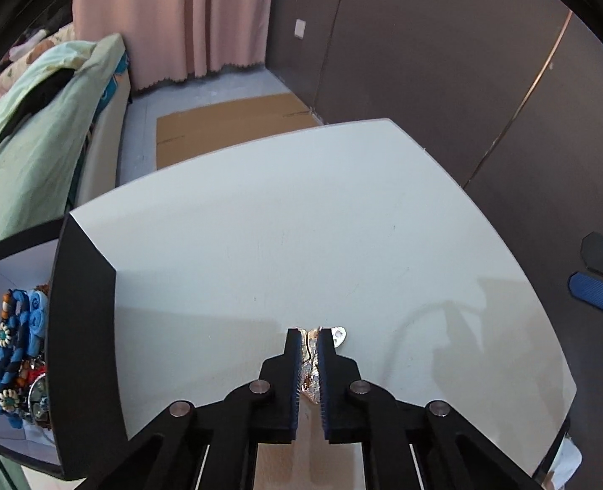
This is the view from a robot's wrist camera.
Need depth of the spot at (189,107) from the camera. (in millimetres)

1029 millimetres

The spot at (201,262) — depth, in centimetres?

14.5 centimetres

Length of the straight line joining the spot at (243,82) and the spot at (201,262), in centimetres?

143.1 centimetres

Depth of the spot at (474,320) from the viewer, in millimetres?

144 millimetres

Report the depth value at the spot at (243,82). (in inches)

47.7 inches

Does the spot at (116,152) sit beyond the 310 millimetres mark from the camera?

yes

